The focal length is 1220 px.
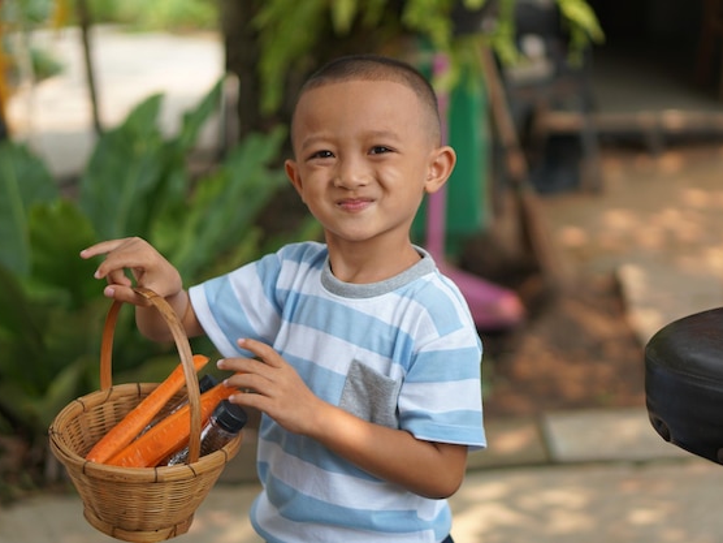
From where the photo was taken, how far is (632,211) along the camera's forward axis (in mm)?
7809

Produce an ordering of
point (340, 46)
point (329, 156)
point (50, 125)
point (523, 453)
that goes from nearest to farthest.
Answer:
1. point (329, 156)
2. point (523, 453)
3. point (340, 46)
4. point (50, 125)

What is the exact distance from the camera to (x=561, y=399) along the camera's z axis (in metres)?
5.62

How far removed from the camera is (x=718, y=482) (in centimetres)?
438

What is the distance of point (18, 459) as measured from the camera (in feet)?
14.9

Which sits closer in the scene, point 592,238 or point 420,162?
point 420,162

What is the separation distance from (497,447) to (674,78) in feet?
21.5

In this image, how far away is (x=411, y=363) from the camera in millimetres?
1928

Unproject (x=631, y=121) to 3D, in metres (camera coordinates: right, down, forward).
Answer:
(2.00, -1.11, 9.05)

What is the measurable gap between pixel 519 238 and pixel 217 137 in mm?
3412

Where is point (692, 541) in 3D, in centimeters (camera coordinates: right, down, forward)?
(108, 88, 397)

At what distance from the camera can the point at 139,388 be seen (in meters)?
2.19

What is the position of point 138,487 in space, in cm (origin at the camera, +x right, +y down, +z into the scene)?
(-34, 33, 184)

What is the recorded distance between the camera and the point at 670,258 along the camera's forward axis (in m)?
6.91

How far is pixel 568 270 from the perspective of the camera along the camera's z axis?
669cm

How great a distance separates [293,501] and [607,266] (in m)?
5.12

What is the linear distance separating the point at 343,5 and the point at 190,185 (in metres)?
2.96

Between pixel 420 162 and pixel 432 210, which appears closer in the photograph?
pixel 420 162

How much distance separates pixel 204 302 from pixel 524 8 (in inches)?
236

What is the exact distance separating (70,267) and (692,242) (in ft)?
13.8

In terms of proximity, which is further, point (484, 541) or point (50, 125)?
point (50, 125)

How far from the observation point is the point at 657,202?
795cm

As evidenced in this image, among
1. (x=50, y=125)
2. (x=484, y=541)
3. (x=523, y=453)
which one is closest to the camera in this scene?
(x=484, y=541)
